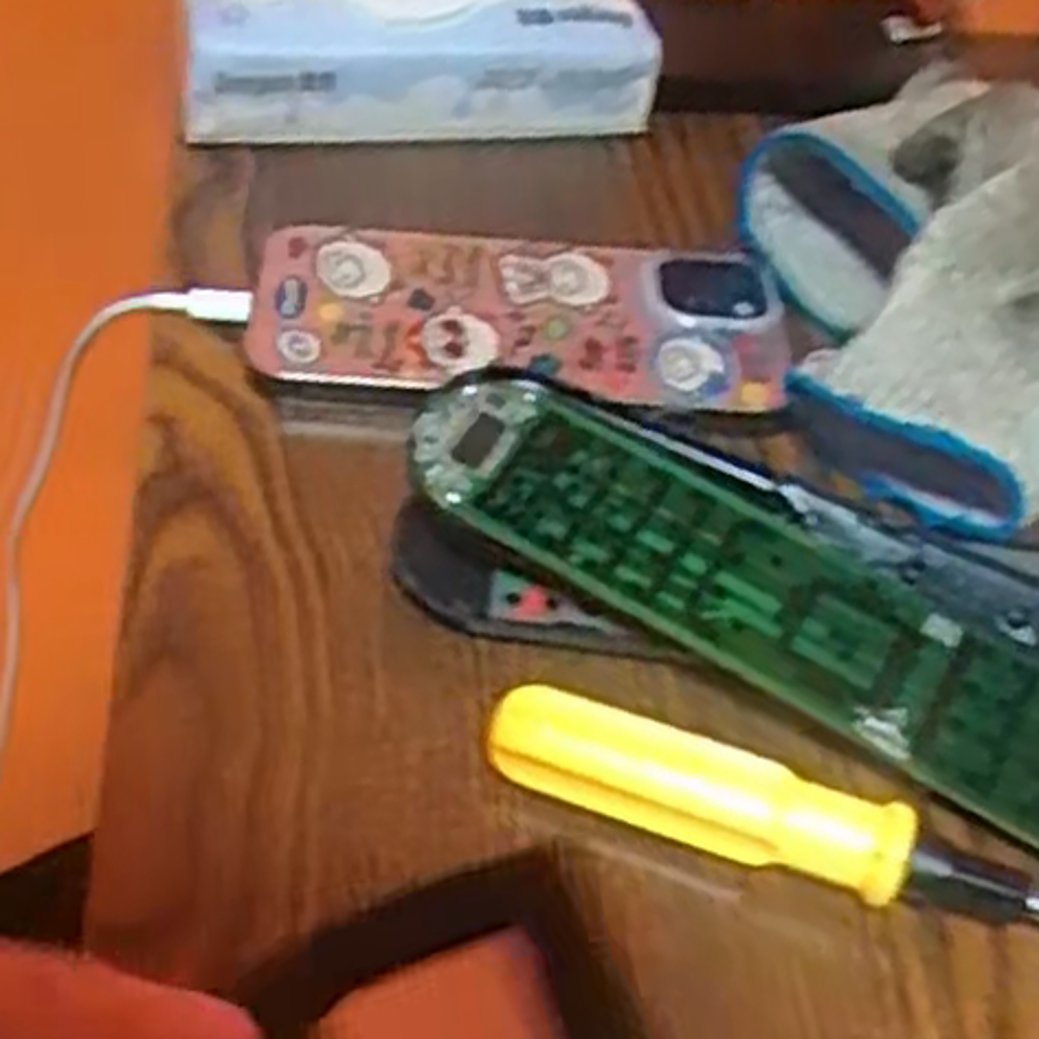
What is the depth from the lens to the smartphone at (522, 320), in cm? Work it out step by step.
Edge pixels: (253, 300), (788, 337)
Physical size parallel to the image plane ≈ 14.5 cm
Size in the image = √((788 − 253)² + (337 − 300)²) = 536 px
Focal length ≈ 1520 px
Depth = focal length × physical size ÷ size in the image = 1520 × 14.5 ÷ 536 = 41.1 cm
